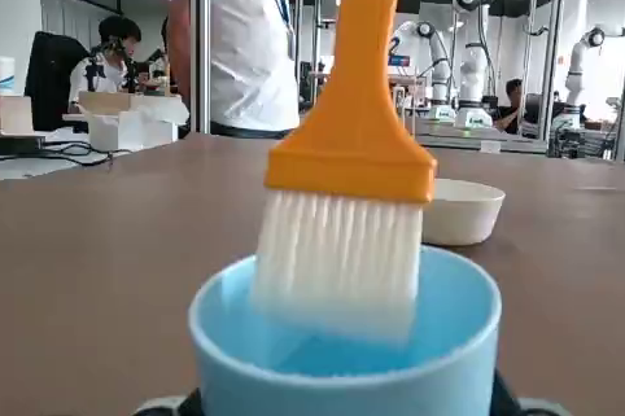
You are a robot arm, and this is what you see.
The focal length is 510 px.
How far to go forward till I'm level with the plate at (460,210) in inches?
11.7

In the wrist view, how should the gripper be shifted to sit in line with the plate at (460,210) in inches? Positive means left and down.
[-2.6, -0.1]

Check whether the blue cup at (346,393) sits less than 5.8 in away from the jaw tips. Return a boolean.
True

